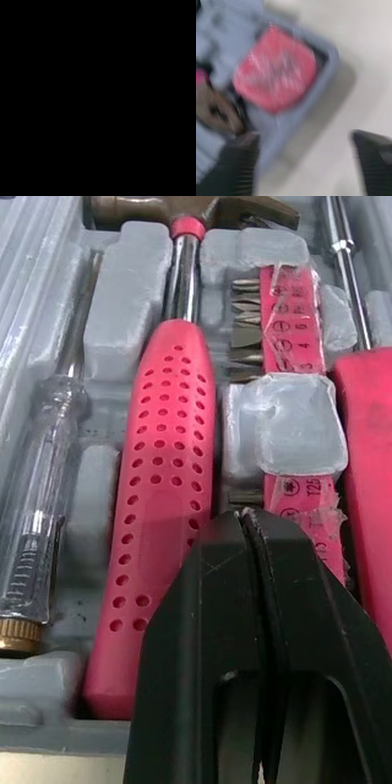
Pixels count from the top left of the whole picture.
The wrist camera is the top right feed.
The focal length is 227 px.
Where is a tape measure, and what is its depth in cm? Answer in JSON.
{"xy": [274, 76], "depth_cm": 15.6}
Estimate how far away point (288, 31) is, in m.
0.17
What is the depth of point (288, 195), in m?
0.15
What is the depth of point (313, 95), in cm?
15.1
